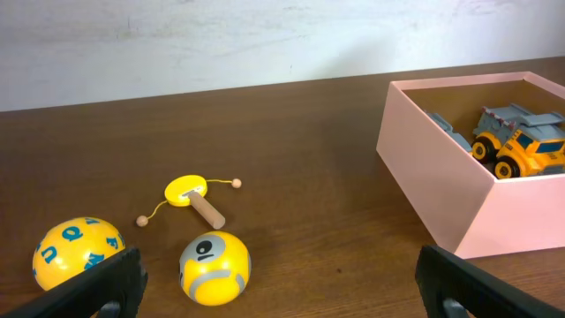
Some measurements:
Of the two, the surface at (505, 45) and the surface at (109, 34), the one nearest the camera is the surface at (109, 34).
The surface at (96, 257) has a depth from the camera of 224 millimeters.
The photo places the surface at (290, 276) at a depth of 261 millimeters.
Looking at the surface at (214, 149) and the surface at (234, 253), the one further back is the surface at (214, 149).
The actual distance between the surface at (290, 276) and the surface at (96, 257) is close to 161 millimeters.
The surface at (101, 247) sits 230 millimeters from the camera.
